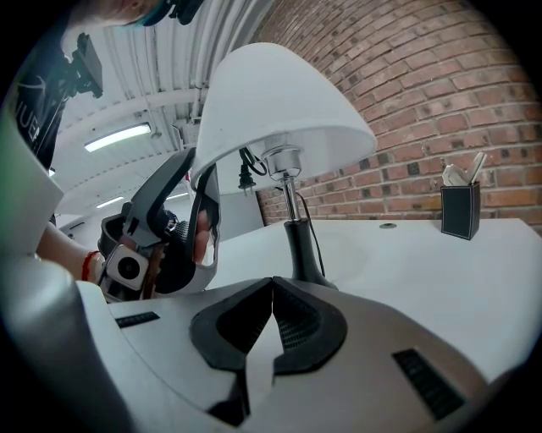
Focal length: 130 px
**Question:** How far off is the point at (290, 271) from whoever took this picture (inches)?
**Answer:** approximately 11.4 inches

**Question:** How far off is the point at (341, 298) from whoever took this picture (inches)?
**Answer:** approximately 2.5 inches

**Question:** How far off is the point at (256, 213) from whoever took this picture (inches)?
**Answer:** approximately 48.0 inches

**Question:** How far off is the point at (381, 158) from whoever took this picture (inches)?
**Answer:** approximately 14.4 inches

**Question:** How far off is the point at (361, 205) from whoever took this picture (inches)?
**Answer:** approximately 19.3 inches

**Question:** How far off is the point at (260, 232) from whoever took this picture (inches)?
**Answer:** approximately 30.7 inches

